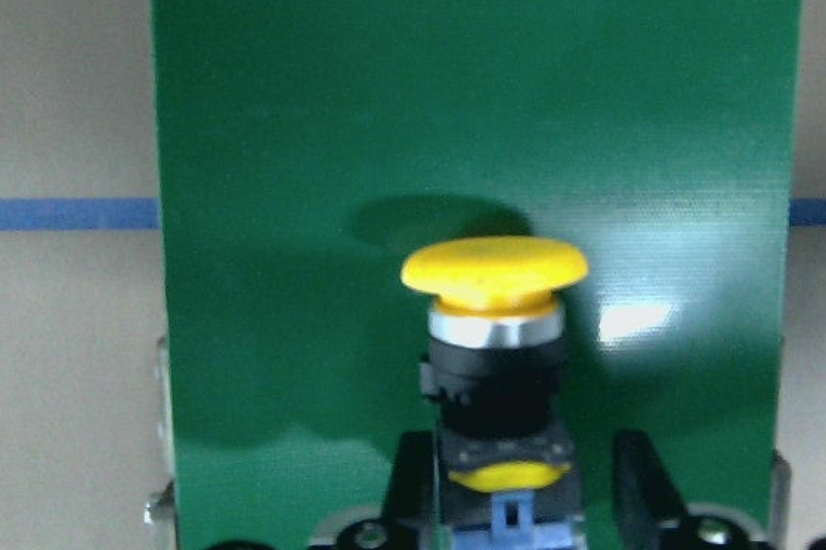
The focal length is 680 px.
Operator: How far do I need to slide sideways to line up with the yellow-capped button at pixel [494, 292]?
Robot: 0.9 centimeters to the left, more or less.
